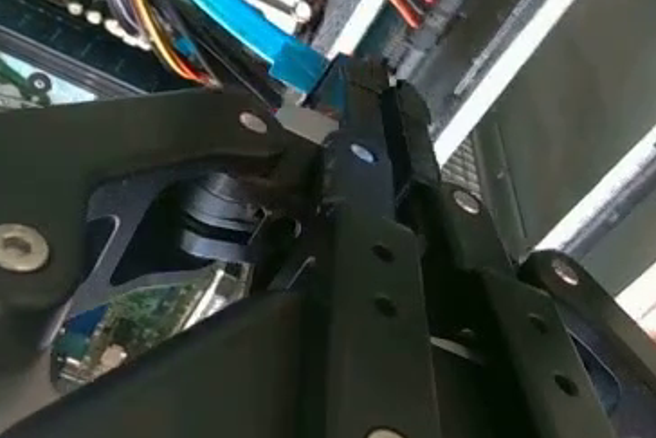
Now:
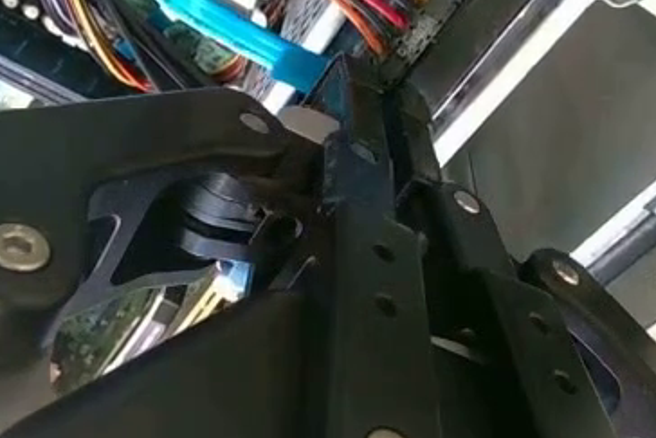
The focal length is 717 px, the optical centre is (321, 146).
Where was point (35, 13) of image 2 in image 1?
[98, 18]
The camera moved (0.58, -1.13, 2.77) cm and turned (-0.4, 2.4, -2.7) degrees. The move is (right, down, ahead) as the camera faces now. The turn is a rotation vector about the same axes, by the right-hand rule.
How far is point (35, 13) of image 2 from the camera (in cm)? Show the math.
In image 1: (98, 18)
Lens distortion: small
Corrected for the turn = (98, 18) rotated by (0.4, -2.4, 2.7) degrees = (71, 0)
Parallax in x = 71 − 35 = 36 px
Pixels from centre = 71 − 321 = -250 px
Depth = (focal length × move right − pixels from centre × move ahead) / parallax = (717 × 0.58 − (-250) × 2.77) / 36 = (415.86 − (-692.5)) / 36 = 1108.36 / 36 = 30.8 cm
